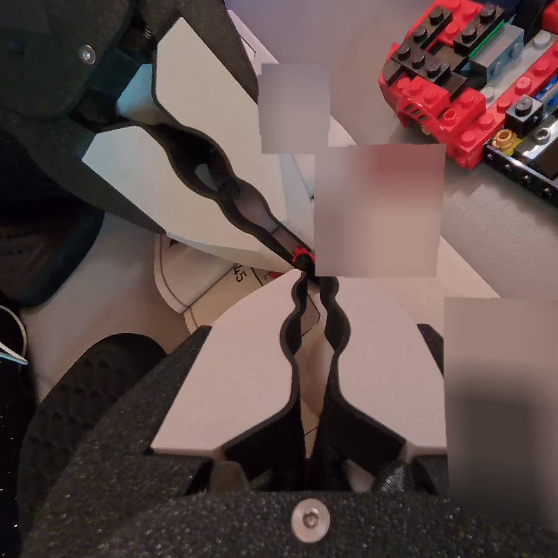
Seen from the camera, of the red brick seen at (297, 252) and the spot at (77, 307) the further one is the spot at (77, 307).
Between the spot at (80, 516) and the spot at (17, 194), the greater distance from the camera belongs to the spot at (17, 194).
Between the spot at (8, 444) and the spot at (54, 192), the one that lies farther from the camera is the spot at (54, 192).
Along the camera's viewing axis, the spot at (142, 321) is 21 centimeters out.
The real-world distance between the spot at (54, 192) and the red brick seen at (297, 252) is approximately 22 centimeters.
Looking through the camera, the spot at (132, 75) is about 14 centimeters away.
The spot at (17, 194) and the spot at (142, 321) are 15 centimeters apart.
